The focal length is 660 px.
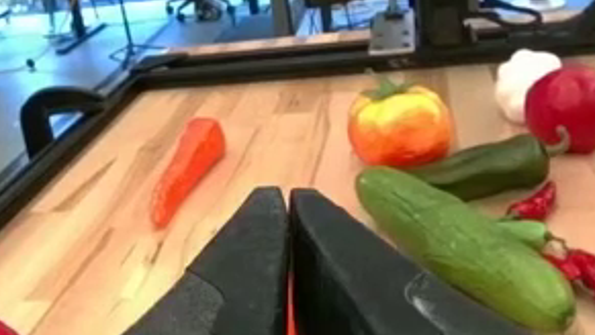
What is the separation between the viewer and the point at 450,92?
67.1 cm

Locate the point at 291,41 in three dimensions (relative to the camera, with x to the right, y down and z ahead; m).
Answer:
(-0.010, -0.170, 0.889)

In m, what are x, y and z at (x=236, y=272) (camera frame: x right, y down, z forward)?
(-0.007, 0.012, 0.076)

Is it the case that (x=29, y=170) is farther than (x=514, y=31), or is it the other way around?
(x=514, y=31)

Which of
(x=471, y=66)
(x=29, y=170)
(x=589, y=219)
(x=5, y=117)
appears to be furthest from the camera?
(x=5, y=117)

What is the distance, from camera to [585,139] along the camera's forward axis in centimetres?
51.1

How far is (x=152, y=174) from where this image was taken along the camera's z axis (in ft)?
1.92

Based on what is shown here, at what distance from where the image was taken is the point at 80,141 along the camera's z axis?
26.02 inches

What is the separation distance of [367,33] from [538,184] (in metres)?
0.42

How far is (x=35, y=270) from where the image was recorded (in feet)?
1.52

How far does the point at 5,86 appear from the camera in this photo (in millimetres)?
4157

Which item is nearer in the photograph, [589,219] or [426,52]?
[589,219]

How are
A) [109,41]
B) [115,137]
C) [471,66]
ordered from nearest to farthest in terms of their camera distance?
1. [115,137]
2. [471,66]
3. [109,41]

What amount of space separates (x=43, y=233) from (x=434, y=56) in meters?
0.46

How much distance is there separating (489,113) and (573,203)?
0.555 feet

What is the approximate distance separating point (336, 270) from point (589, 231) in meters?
0.40

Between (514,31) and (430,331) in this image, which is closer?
(430,331)

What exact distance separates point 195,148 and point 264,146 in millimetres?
77

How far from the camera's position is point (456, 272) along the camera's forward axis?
0.38 metres

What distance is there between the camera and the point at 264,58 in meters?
0.83

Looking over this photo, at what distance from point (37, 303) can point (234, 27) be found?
162.75 inches

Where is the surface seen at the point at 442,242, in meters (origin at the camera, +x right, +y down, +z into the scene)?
(0.079, 0.041, 0.386)

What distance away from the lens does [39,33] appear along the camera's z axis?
4956 millimetres
